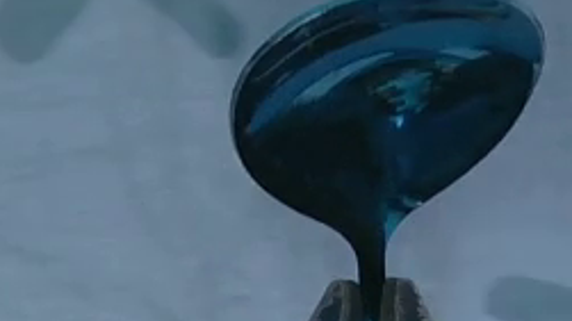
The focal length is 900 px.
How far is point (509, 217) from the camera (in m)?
0.167
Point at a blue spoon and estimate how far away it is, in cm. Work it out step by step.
Location: (368, 105)
Opposite edges: (252, 60), (452, 182)
Apparent span = sqrt((452 - 252)**2 + (182 - 60)**2) = 234 px
Actual span ~ 3.5 cm
Depth = focal length * actual span / apparent span = 900 * 3.5 / 234 = 13.5 cm
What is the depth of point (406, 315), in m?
0.126
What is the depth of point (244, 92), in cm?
12.9
